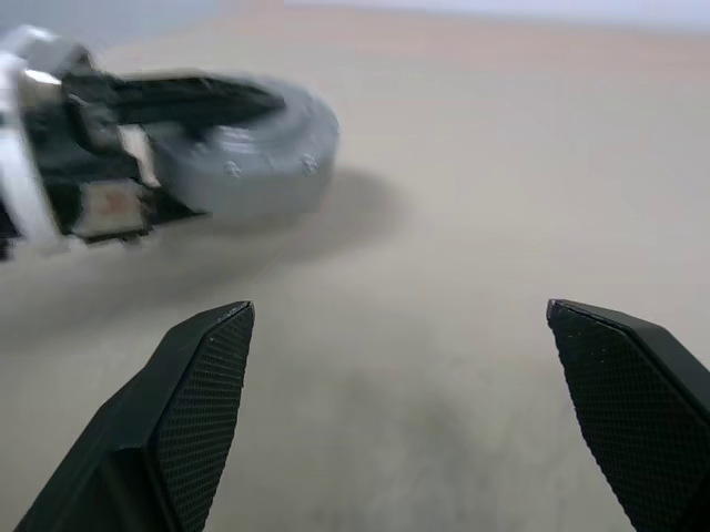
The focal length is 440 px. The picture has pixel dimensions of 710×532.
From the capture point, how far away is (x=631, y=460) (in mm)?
73

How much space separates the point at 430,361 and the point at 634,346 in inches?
3.62

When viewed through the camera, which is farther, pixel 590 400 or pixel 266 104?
pixel 266 104

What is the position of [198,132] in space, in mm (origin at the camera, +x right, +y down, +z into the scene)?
(-58, -51, 167)

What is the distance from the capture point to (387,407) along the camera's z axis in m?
0.150

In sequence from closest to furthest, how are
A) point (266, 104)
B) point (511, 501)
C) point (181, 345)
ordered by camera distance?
1. point (181, 345)
2. point (511, 501)
3. point (266, 104)

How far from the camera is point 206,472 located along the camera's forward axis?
72 mm

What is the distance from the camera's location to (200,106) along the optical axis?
16.3 centimetres

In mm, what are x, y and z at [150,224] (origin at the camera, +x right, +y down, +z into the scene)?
(-76, -16, 168)

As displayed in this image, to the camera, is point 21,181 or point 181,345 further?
point 21,181

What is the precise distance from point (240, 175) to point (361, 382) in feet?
0.286

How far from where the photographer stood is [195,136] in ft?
0.546

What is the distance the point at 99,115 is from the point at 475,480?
0.167m

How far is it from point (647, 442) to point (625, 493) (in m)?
0.012

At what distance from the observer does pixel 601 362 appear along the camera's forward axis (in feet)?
0.269

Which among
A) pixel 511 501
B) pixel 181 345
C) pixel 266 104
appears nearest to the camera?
pixel 181 345

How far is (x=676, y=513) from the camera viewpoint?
2.55 inches

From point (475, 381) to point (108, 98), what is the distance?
15.9 cm

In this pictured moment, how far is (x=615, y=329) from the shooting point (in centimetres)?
7.8

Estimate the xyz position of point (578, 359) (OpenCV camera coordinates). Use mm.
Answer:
(47, 19, 90)

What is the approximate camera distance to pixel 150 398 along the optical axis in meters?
0.064

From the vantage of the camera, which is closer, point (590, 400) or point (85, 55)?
point (590, 400)
